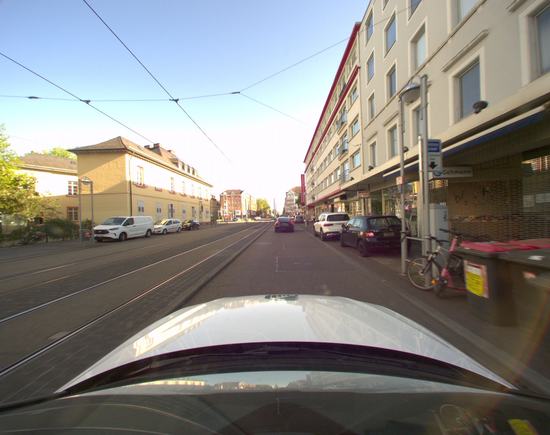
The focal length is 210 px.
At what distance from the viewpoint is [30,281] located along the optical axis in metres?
5.01

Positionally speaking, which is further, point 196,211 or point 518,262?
point 196,211

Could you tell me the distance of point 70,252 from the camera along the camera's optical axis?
11291 mm

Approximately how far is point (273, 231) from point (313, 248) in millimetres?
11057

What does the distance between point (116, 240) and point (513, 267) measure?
21044 mm

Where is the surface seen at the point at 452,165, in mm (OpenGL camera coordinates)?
(5806, 1677, -6895)

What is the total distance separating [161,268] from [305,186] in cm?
5107

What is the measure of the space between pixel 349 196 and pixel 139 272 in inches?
686

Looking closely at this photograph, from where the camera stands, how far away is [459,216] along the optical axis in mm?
8991

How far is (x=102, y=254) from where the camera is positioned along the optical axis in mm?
9846

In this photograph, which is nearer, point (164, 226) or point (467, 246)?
point (467, 246)

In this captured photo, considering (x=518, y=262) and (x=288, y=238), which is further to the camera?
(x=288, y=238)

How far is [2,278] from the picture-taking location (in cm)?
544

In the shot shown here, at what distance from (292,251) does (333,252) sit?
65.6 inches

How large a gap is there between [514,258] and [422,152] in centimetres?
301

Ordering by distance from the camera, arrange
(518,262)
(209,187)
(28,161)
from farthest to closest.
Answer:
1. (209,187)
2. (28,161)
3. (518,262)

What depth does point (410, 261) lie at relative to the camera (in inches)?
172

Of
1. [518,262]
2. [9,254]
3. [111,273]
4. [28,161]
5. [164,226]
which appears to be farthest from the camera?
[28,161]

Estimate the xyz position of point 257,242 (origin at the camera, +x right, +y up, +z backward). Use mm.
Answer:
(-1232, -1512, -11964)

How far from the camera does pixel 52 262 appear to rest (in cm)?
830

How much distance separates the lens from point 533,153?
516 centimetres

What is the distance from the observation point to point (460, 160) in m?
6.58

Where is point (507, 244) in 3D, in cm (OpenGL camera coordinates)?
(315, -39, -284)
